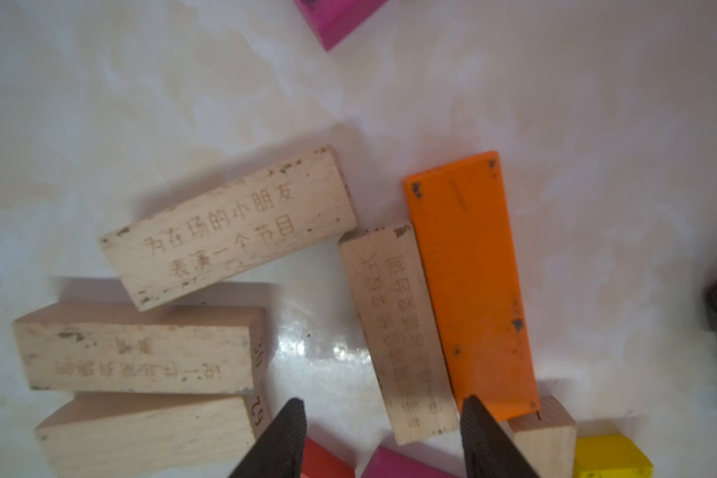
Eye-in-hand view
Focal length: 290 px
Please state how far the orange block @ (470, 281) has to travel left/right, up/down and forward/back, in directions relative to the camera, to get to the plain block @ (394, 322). 0.024 m to the left / 0.013 m down / 0.003 m forward.
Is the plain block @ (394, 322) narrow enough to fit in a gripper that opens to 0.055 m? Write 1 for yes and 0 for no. 1
